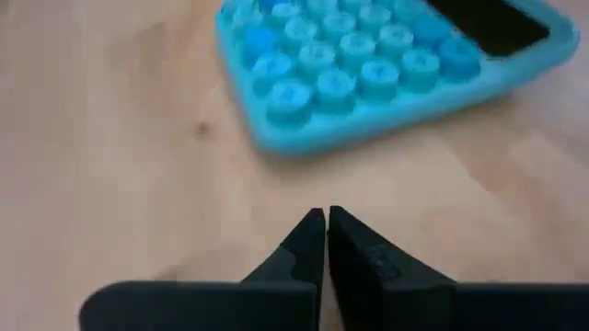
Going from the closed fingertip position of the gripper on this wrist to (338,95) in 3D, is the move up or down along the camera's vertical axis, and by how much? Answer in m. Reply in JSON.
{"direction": "up", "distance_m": 0.046}

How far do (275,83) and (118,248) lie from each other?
8.7 cm

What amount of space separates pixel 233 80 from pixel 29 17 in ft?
0.599

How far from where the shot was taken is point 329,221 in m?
0.096

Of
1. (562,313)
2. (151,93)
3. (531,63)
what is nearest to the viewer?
(562,313)

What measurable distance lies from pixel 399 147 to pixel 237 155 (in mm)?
72

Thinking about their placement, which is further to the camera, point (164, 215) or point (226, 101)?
point (226, 101)

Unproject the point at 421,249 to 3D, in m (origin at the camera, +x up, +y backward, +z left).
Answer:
(-0.029, -0.106, -0.045)

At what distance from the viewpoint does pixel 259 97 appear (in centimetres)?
12.0

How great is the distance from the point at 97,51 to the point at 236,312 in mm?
204

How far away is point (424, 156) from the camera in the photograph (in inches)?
5.10

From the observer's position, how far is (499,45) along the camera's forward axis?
5.33 inches

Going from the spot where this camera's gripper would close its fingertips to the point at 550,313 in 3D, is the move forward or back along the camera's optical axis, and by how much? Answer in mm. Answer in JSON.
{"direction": "back", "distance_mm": 74}

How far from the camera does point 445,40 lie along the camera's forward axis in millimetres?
130

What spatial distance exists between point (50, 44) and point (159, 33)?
68mm

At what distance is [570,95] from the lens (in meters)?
0.149

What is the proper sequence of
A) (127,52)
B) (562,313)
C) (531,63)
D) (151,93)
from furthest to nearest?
(127,52) > (151,93) > (531,63) > (562,313)

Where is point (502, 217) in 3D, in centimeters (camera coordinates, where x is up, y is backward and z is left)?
(-1.9, -11.2, -7.8)

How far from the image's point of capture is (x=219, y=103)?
0.496 ft

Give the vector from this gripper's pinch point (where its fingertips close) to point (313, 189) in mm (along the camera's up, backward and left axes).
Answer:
(9, -12, 4)

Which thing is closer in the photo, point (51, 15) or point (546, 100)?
point (546, 100)

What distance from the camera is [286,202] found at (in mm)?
118

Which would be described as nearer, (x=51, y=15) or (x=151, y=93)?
(x=151, y=93)

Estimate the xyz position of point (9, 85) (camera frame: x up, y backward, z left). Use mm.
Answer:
(46, -163, 158)

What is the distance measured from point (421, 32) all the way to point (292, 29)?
0.058m

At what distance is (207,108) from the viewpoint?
15.0 cm

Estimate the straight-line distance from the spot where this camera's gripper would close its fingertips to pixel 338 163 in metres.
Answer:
0.029
